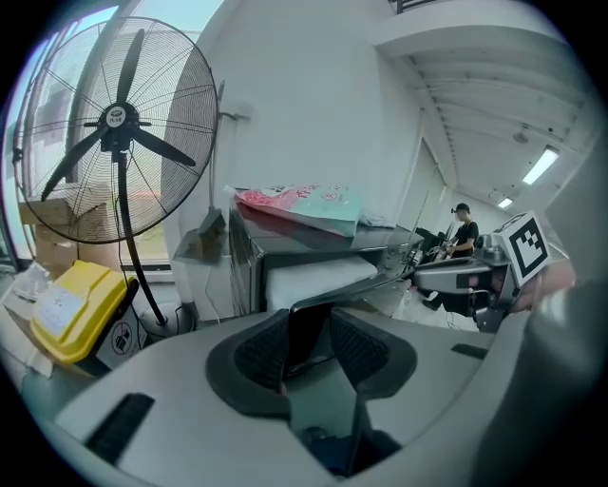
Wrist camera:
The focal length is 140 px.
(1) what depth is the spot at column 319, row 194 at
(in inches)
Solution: 9.0 inches
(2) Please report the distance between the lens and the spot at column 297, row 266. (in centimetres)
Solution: 16.7 centimetres
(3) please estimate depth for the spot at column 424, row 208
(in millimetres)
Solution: 2853 millimetres
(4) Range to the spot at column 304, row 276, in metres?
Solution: 0.149 metres
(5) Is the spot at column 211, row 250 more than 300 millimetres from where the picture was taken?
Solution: yes
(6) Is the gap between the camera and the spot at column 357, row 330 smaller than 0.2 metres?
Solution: yes
